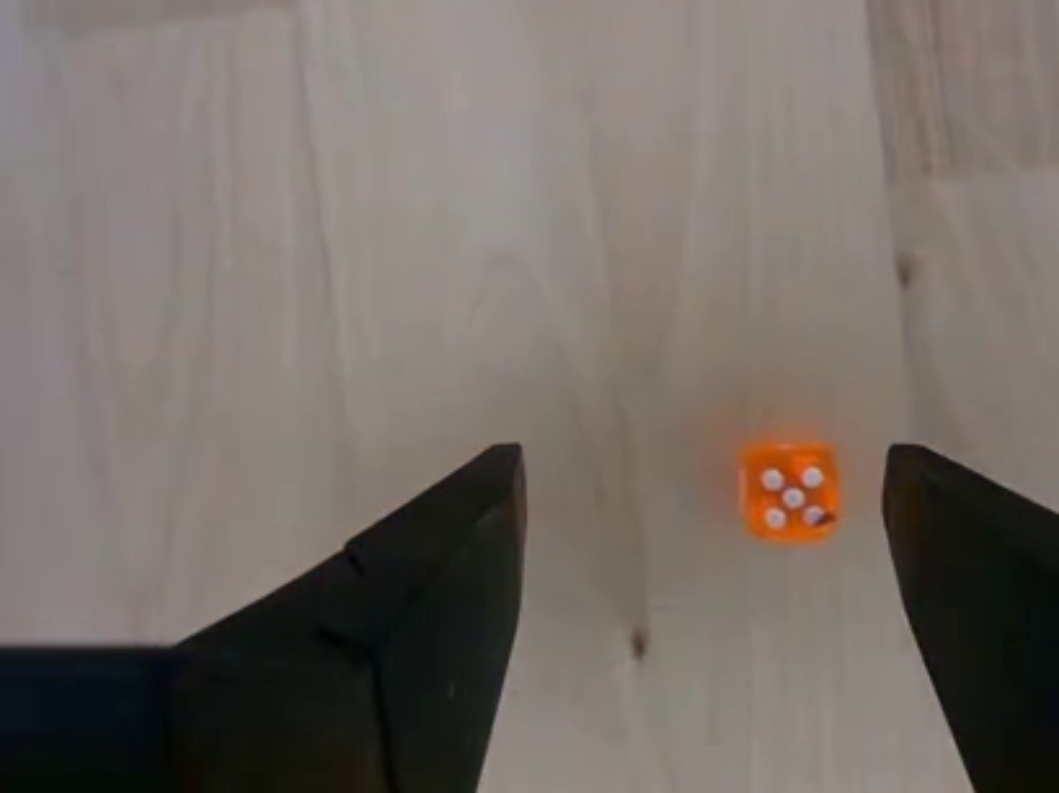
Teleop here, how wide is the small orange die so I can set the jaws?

1.6 centimetres

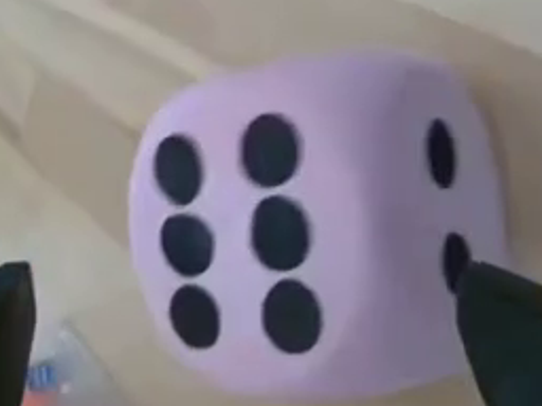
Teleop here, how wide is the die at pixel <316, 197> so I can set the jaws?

10.0 centimetres

